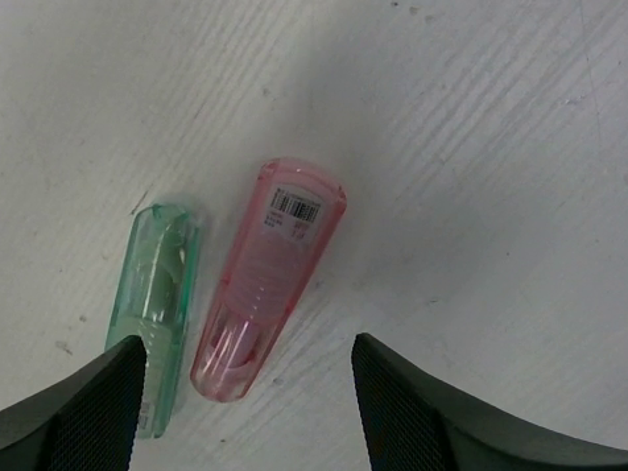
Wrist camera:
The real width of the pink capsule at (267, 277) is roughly 2.5 centimeters.
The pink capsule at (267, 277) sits 15.3 centimeters from the camera.
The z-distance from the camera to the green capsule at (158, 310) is 16.3 centimeters.
